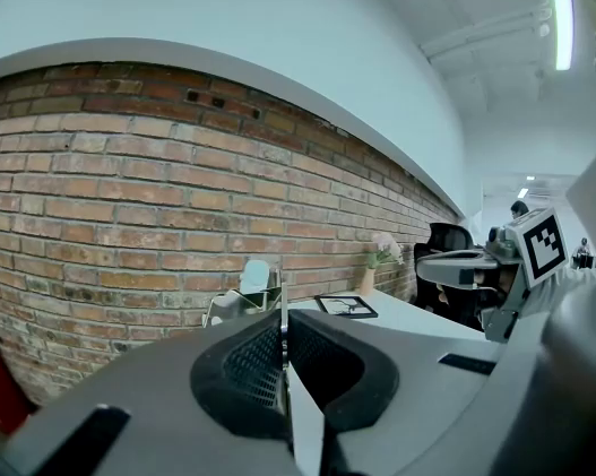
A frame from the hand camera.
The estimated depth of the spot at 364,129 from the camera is 547 millimeters.
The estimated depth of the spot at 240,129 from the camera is 422 millimeters.
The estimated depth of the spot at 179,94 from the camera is 309 millimeters.
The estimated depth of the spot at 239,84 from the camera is 386 millimeters.
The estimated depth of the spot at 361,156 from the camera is 702 millimeters.
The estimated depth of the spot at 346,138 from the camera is 643 millimeters.
